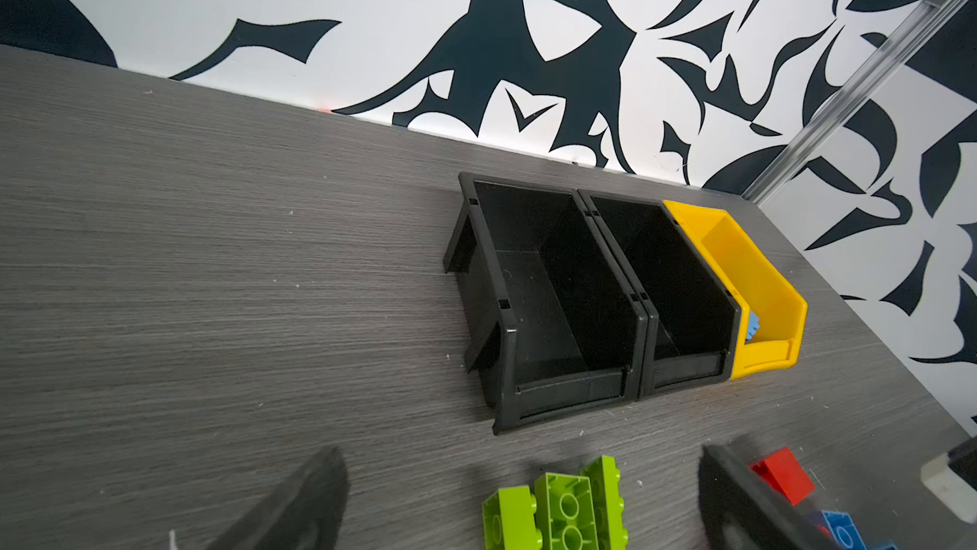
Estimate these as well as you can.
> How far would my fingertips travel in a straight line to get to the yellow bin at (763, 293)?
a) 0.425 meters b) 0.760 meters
a)
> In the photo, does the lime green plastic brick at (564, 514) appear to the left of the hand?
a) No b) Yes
a)
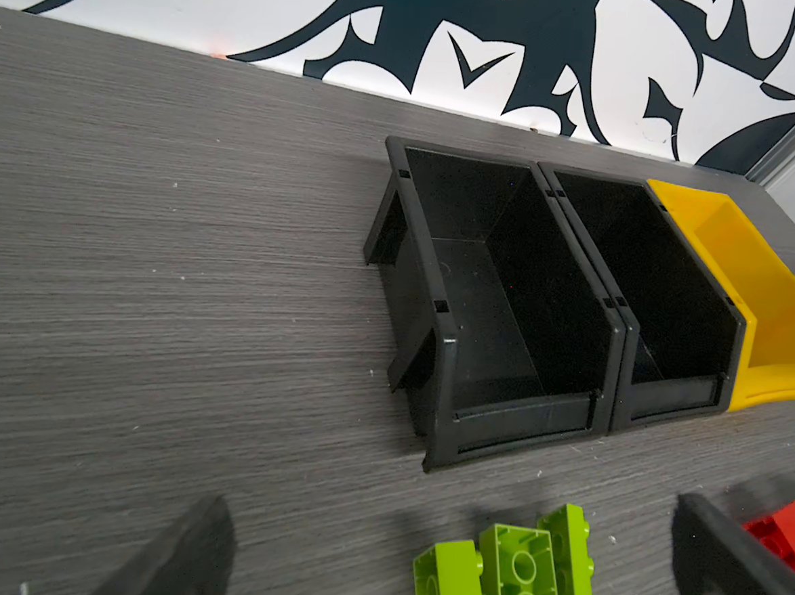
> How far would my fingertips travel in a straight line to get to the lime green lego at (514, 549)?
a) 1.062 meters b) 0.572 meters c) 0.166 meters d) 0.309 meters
c)
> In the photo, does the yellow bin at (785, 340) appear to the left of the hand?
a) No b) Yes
a)
